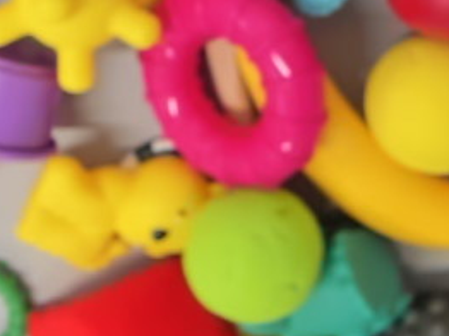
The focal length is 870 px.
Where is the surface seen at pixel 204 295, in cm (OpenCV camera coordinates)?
(-0.8, 5.3, 37.6)

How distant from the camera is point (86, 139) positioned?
0.424m

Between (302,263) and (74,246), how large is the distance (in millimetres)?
110

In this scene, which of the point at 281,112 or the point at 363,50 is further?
the point at 363,50

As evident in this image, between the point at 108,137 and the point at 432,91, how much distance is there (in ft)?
0.523

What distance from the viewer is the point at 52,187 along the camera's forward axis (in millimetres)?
392

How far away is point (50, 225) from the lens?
40.3 centimetres

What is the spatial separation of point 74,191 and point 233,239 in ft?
0.255

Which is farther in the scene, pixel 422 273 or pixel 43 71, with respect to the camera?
pixel 422 273

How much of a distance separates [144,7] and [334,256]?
13.8 centimetres

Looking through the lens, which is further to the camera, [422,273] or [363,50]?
[422,273]

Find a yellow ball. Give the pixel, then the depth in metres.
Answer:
(436, 105), 0.348 metres

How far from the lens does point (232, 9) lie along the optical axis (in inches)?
13.37

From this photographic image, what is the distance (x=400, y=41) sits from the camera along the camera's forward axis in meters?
0.369

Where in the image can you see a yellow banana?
(422, 194)

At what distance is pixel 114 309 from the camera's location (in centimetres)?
41.1

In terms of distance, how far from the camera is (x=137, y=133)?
42.0 cm

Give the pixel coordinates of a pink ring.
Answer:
(235, 79)

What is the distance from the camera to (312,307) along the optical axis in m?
0.400

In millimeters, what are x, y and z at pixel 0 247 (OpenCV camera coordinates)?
(-110, 39, 453)
